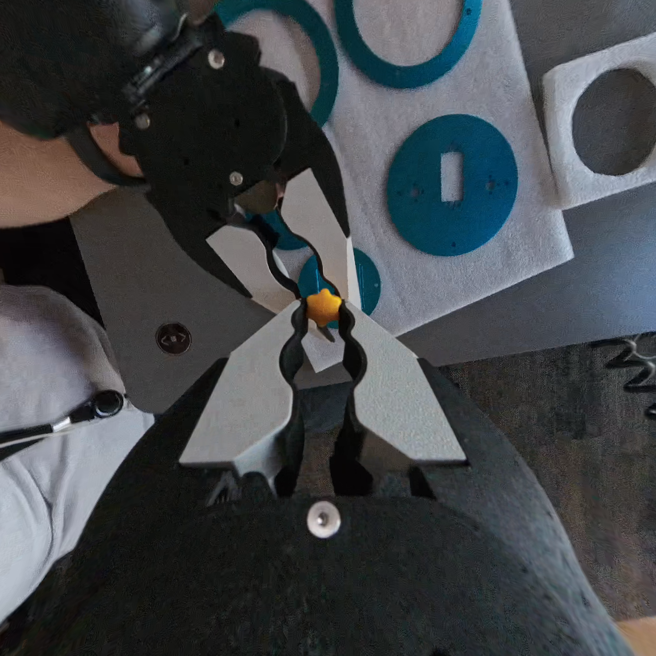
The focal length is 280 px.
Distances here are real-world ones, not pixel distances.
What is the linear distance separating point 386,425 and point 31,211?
0.32 meters

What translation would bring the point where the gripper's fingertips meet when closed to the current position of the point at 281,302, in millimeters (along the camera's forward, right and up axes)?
(18, -27, 3)

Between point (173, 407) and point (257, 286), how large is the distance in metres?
0.10

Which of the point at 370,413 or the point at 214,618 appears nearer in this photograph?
the point at 214,618

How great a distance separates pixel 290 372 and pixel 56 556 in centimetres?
43.5

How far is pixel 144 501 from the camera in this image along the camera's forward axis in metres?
0.06

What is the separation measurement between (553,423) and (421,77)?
131.4 cm

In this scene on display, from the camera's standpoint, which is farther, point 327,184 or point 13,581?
point 13,581

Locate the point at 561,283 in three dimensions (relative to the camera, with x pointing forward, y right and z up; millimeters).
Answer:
(278, 236, 45)

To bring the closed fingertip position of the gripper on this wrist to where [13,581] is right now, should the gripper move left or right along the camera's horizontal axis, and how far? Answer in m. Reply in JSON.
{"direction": "left", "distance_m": 0.293}

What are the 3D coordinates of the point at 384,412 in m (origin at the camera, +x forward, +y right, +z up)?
(0.075, 0.015, -0.023)

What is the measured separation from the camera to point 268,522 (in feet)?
0.16

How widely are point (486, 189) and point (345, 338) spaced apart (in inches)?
9.06

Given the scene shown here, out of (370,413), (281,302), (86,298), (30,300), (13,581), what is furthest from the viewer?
(86,298)

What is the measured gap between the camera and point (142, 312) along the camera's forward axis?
0.895ft

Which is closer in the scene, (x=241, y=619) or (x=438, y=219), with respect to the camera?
(x=241, y=619)

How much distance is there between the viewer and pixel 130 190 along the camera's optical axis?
24.3 cm

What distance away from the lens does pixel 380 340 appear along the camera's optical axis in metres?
0.10

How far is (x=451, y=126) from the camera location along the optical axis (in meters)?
0.24

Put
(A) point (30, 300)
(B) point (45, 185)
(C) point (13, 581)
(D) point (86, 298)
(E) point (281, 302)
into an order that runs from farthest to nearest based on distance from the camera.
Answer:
(D) point (86, 298), (A) point (30, 300), (C) point (13, 581), (B) point (45, 185), (E) point (281, 302)

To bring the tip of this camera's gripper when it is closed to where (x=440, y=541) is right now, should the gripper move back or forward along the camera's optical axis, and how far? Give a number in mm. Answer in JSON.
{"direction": "back", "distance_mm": 106}

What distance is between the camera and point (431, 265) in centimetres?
26.9

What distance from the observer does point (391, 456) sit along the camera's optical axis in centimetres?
6.6

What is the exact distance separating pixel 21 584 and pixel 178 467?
0.40m

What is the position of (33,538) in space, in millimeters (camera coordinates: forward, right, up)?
(267, -285, -204)

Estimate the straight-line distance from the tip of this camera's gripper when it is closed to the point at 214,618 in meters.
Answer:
0.13

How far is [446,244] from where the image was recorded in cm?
26.3
